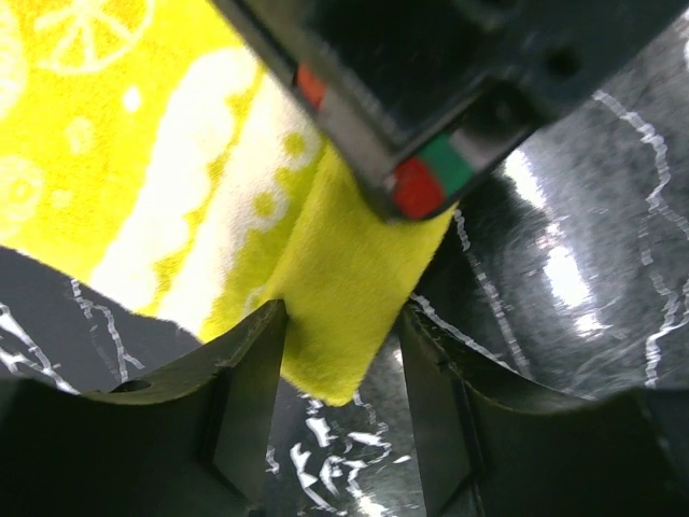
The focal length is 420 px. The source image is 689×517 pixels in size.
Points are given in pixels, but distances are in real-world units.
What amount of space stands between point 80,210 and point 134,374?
0.08 meters

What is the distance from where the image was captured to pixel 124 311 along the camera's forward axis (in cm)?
18.3

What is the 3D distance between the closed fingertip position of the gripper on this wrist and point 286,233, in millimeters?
35

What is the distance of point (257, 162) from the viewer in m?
0.14

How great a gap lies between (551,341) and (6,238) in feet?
0.67

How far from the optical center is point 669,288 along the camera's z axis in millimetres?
130

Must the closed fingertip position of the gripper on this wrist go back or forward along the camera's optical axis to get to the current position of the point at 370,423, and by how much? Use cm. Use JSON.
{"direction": "forward", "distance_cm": 2.0}

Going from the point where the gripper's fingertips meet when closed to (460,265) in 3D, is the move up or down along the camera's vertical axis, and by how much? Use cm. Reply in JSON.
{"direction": "up", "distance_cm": 1.8}

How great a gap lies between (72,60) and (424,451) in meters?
0.17

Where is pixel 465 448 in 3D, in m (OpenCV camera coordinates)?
(0.021, 0.032, 0.073)

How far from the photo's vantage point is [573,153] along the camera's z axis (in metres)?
0.13

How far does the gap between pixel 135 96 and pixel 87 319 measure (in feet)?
0.35

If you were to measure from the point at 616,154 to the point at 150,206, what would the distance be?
154 millimetres

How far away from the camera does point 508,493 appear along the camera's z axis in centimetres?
6.0

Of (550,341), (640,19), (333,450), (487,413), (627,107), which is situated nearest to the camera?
(640,19)

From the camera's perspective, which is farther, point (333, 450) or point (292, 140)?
point (333, 450)

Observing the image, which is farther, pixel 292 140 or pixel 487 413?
pixel 292 140

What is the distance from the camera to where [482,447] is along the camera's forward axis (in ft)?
0.21

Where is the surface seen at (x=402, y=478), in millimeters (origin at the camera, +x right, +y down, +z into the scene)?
(23, 90, 173)

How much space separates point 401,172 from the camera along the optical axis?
3.9cm

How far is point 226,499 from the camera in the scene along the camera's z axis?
0.08 metres

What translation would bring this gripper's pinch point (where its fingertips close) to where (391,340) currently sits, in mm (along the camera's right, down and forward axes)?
(19, 10, 8)

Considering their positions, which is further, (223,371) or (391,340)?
(391,340)

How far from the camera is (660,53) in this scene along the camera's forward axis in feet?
0.38

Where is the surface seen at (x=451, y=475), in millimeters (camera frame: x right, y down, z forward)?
(21, 42, 82)

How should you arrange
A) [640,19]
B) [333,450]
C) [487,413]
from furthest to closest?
[333,450] > [487,413] > [640,19]
